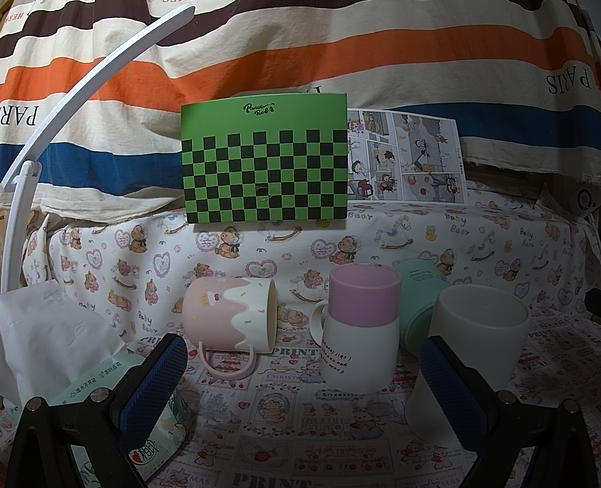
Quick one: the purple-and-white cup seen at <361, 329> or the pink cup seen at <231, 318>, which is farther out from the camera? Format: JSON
{"answer": "pink cup"}
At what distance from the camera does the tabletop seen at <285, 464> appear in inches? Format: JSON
{"answer_in": 5.9}
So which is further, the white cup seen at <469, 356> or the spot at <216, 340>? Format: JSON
{"answer": "spot at <216, 340>"}
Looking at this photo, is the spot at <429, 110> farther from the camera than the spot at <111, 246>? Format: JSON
{"answer": true}
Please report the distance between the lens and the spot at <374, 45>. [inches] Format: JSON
{"answer_in": 13.7}
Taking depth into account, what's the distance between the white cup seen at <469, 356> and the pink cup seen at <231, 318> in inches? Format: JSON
{"answer_in": 8.1}
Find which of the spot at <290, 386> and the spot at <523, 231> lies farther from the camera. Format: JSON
{"answer": "spot at <523, 231>"}
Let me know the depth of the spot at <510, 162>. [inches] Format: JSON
{"answer_in": 13.3}
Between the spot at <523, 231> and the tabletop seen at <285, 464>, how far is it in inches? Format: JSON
{"answer_in": 15.8}
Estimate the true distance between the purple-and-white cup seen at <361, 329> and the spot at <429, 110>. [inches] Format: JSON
{"answer_in": 15.6}
